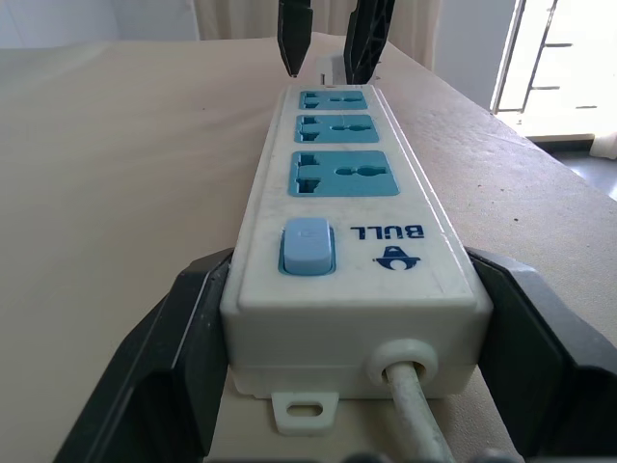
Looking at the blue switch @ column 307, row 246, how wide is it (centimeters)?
1.1 centimeters
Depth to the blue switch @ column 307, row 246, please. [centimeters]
8.5 centimeters
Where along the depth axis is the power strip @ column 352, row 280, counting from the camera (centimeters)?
8.0 centimeters
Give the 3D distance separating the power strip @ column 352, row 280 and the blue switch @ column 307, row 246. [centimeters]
1.3 centimeters
